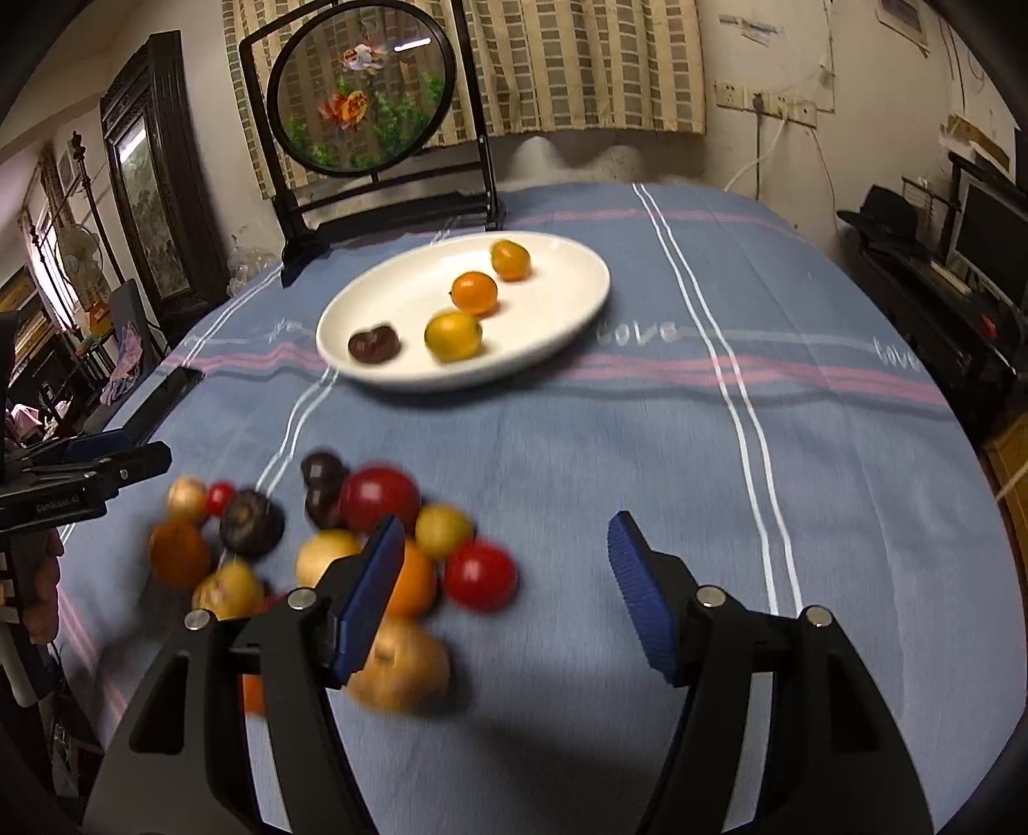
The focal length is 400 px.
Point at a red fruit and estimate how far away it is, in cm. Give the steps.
Location: (480, 575)
Opposite edges: (449, 559), (514, 594)
Apparent size = √((514 − 449)² + (594 − 559)²) = 74 px
Real size ≈ 3.0 cm
Depth = focal length × real size ÷ apparent size = 400 × 3.0 ÷ 74 = 16.2 cm
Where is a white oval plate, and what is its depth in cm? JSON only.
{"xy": [540, 314], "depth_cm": 32.0}
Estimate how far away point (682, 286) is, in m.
0.318
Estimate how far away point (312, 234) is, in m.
0.552
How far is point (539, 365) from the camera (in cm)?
27.7
